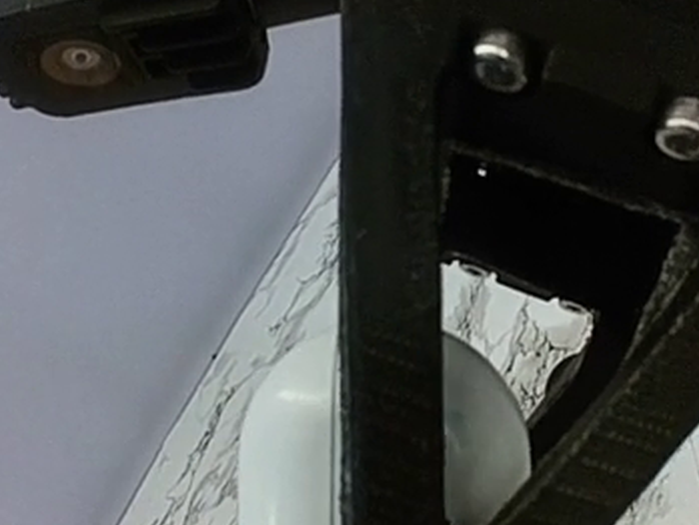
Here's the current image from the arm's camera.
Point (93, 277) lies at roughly 621 millimeters from the camera.
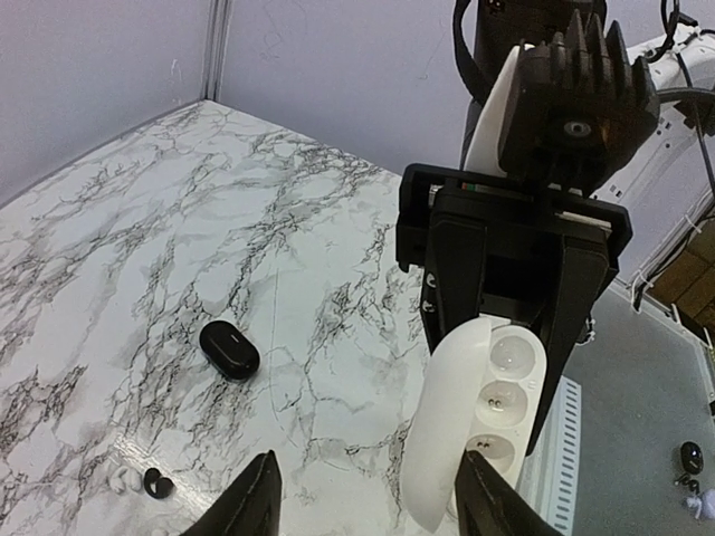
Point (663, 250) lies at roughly 573 millimeters from the camera.
